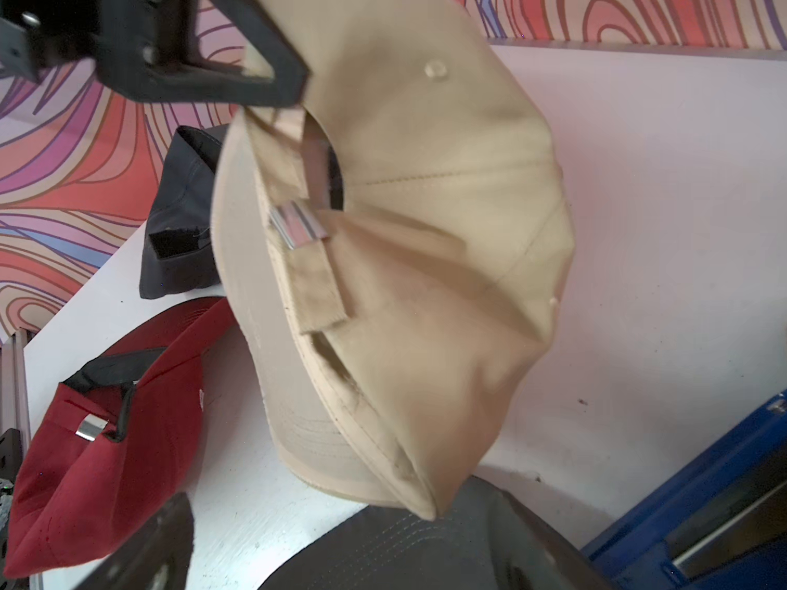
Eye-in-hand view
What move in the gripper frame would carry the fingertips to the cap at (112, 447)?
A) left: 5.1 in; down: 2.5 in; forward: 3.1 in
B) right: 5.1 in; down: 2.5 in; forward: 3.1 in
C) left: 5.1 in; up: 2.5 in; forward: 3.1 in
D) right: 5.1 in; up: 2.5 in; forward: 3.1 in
A) left: 5.1 in; down: 2.5 in; forward: 3.1 in
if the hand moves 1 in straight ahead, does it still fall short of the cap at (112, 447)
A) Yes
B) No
A) Yes
